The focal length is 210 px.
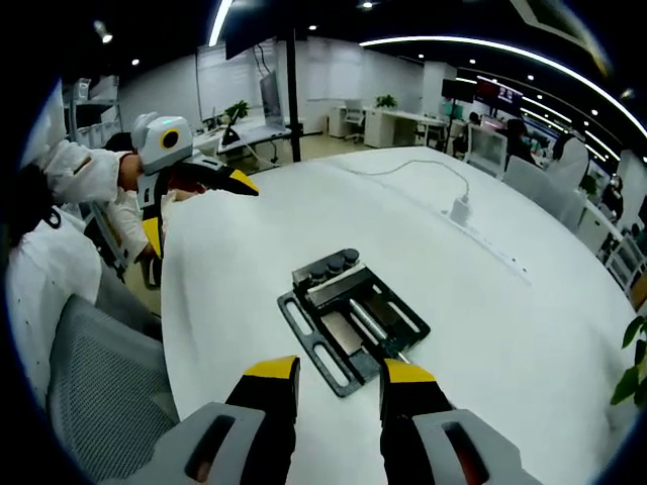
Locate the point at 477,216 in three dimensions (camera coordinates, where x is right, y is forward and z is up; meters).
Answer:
(0.364, 0.452, 0.104)

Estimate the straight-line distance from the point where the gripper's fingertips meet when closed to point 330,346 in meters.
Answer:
0.102

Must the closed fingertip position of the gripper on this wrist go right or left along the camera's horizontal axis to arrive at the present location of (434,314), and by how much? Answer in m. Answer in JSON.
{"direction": "right", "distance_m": 0.129}

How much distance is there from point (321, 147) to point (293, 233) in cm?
382.5

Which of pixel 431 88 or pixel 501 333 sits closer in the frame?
pixel 501 333

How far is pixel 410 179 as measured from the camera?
59.7 centimetres

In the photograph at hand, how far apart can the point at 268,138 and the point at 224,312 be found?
24.66 inches

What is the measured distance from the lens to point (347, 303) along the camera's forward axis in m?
0.235

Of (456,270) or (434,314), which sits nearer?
(434,314)

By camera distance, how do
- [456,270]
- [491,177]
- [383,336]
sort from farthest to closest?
[491,177]
[456,270]
[383,336]

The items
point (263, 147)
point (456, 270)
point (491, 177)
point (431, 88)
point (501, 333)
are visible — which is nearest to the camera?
point (501, 333)

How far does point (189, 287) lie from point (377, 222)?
35.9cm

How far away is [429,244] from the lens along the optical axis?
0.366 metres

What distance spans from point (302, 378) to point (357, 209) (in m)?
0.349

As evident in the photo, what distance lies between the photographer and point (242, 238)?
374 mm

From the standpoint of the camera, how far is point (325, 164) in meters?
0.672

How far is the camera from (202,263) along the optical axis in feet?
1.066

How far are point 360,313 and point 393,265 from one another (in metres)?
0.133

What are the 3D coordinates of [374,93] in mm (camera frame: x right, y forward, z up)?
(1017, 4196, 4150)

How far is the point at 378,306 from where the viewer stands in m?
0.237

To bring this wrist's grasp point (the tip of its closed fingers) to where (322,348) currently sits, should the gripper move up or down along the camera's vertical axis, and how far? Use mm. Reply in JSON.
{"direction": "down", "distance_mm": 40}

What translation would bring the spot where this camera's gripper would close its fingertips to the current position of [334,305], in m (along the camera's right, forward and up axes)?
(-0.004, 0.104, 0.009)

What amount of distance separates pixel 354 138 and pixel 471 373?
4.725 m

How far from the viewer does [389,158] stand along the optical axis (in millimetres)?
750

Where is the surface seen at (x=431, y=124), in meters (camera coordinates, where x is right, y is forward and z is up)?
(1.636, 2.855, 2.245)

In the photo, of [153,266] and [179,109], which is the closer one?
[153,266]

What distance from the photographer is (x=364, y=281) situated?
9.63 inches
